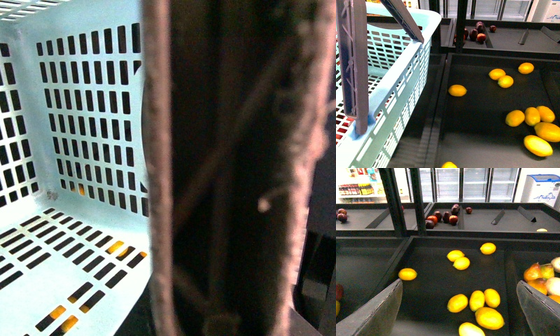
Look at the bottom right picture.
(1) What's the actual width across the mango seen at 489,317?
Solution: 6.8 cm
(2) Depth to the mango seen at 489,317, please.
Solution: 45.0 cm
